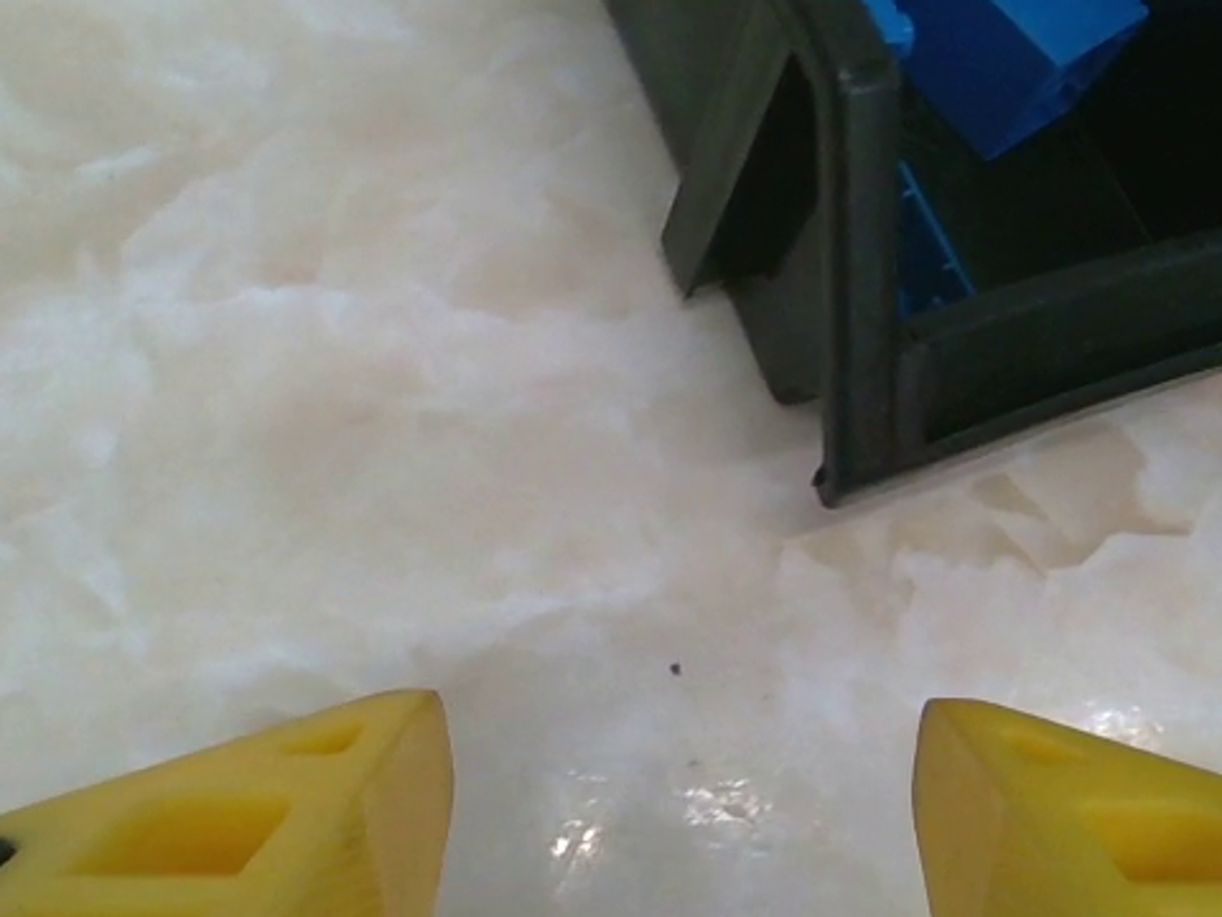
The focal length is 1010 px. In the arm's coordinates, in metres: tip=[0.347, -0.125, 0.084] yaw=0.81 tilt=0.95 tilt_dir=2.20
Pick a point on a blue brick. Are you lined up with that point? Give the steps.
Blue brick: at (1024, 16)
Spot straight below the gripper: (577, 801)
Gap right in the image ≈ 0.076 m
Gap up in the image ≈ 0.142 m
Image right, in the arm's axes = (cos(yaw), sin(yaw)) = (cos(0.81), sin(0.81)) = (0.689, 0.724)
Image up, in the arm's axes = (-sin(yaw), cos(yaw)) = (-0.724, 0.689)
Move = gap right × image right + gap up × image up = 0.076 × (0.689, 0.724) + 0.142 × (-0.724, 0.689) = (-0.050, 0.153) m
Goal = tip + move = (0.347, -0.125) + (-0.050, 0.153) = (0.297, 0.028) m
Length of the move = √((-0.050)² + 0.153²) = 0.161 m
Lined up (within 0.02 m)? 0.161 ≥ 0.02, so no
